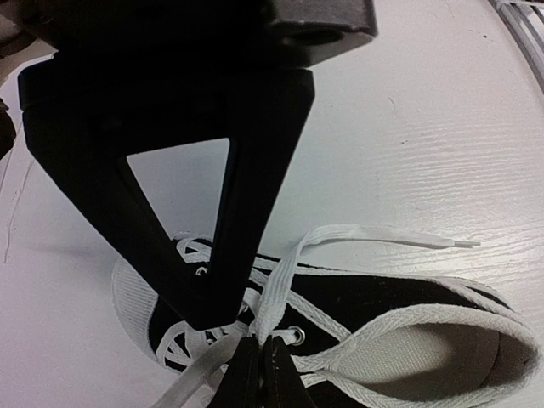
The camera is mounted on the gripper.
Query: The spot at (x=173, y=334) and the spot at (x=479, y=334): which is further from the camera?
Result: The spot at (x=173, y=334)
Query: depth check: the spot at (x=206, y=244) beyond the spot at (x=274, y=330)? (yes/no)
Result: Yes
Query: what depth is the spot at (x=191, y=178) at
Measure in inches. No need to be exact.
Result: About 9 inches
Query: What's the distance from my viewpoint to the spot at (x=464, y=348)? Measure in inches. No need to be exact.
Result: About 4 inches
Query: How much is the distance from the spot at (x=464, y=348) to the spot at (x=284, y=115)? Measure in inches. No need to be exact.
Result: About 5 inches
